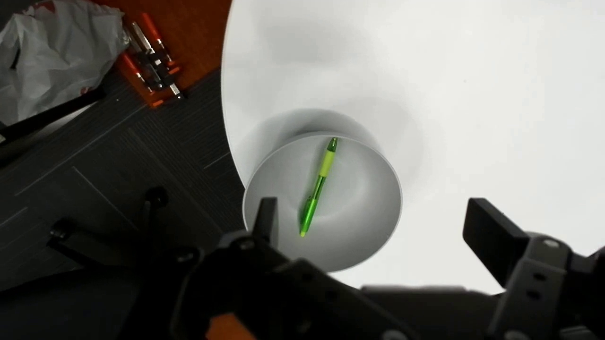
Please report the distance between the lens and the spot at (423, 194). Answer in centimeters.
44.5cm
What's the z-distance of the green pen at (318, 187) from the camera in centimeters?
38.8cm
What's the z-distance of the white table at (454, 123) from the camera in centimeters?
40.6cm
Next: depth of the spot at (210, 178) minus depth of the spot at (576, 45). Answer in centimeters.
84.1cm
Tell me the distance between the camera and the spot at (277, 157). Answer in centimeters.
36.9cm
How far would I have to move to get from the green pen at (318, 187) to the white table at (454, 123) in a straight line in centimeters?
17.7cm
How far from the camera would you say the spot at (416, 40) is in centimeters?
36.6cm
